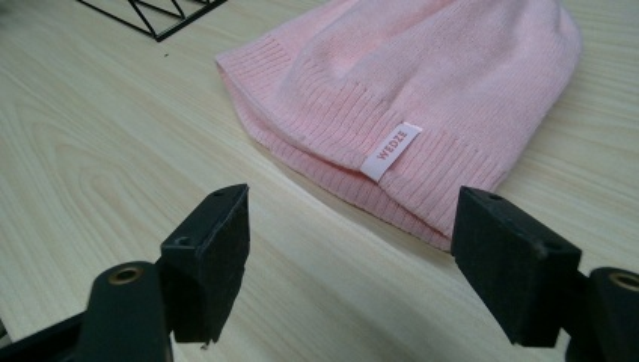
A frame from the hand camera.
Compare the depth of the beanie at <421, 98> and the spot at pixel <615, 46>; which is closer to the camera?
beanie at <421, 98>

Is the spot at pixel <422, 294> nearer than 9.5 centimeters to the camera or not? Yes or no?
No.

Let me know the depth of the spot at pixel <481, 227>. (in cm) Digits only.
8.6

